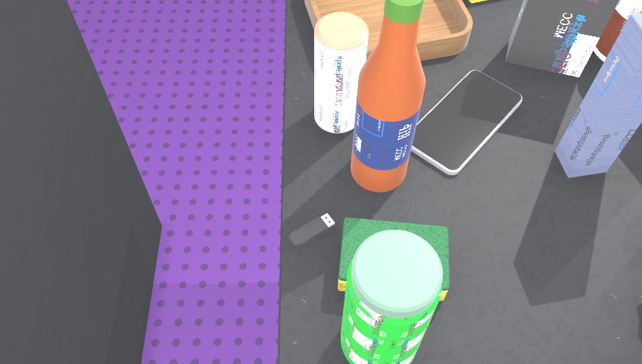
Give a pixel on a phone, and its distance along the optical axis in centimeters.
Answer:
(463, 121), 67.1 centimeters

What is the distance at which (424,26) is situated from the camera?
0.768 metres

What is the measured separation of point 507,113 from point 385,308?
368 millimetres

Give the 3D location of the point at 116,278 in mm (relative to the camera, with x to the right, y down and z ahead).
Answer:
(-400, 188, 1154)

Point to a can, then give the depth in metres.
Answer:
(338, 69), 0.583 metres

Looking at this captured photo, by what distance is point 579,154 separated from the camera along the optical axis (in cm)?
60.9

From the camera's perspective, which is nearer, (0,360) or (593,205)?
(593,205)

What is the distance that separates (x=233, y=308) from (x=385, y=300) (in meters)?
1.048

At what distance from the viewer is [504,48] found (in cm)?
75.0

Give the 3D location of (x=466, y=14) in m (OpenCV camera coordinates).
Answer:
(0.182, -0.209, 0.740)

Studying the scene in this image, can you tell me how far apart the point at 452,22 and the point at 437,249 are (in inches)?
13.94

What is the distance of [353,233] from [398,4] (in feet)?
0.719

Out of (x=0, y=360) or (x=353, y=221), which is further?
(x=0, y=360)

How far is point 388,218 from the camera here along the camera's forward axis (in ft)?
1.995

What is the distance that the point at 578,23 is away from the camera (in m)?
0.663

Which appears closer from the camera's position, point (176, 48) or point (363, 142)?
point (363, 142)

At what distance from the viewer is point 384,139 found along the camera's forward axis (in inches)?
21.72

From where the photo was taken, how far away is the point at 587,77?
2.373 ft

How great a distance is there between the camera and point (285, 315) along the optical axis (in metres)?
0.548
